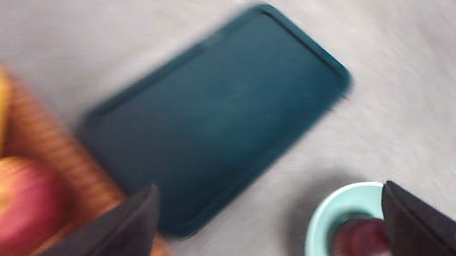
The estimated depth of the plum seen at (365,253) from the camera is 0.322 metres.
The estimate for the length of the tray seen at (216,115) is 0.267 metres.
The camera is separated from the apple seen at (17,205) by 0.291 metres.
